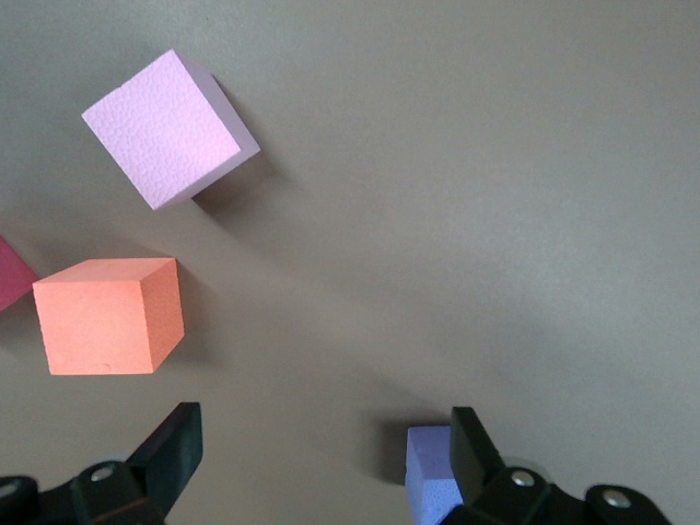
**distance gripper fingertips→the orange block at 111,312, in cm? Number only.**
16.0

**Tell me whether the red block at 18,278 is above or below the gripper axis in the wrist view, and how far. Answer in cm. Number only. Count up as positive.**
+4.4

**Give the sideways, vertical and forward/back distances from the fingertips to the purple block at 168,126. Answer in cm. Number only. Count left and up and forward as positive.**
(+8.7, +13.1, +6.9)

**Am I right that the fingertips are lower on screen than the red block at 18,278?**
yes

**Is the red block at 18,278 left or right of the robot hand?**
left

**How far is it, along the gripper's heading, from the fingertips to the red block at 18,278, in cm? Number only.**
12.6

